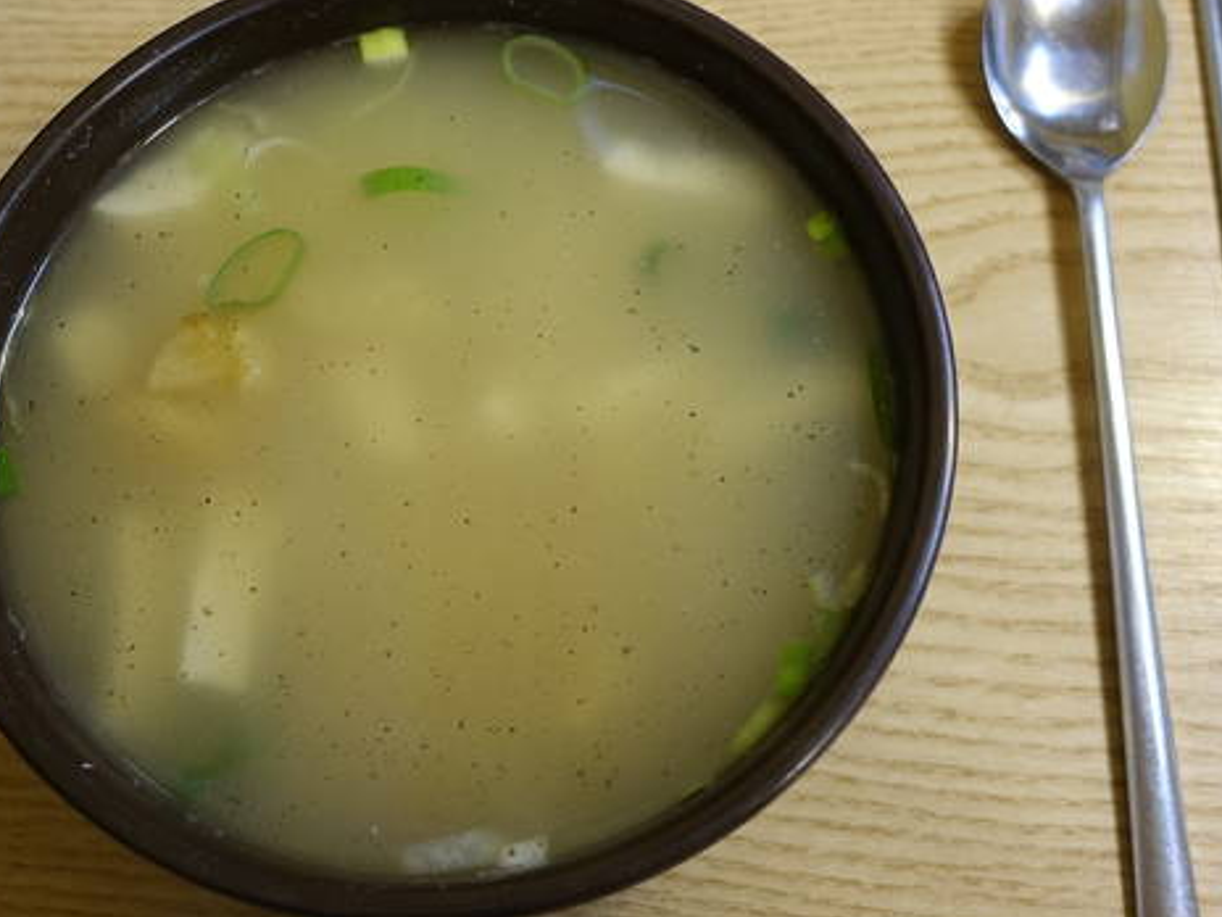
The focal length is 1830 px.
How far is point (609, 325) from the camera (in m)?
0.324
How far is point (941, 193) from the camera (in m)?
0.362
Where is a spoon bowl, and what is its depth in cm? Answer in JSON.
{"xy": [1075, 54], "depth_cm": 36.7}
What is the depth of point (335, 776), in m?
0.298
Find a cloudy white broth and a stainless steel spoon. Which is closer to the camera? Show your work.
Cloudy white broth: pixel (438, 454), depth ≈ 31.5 cm
Stainless steel spoon: pixel (1086, 130), depth ≈ 36.1 cm
Compare the depths: 31.5 < 36.1
Closer to the camera: cloudy white broth
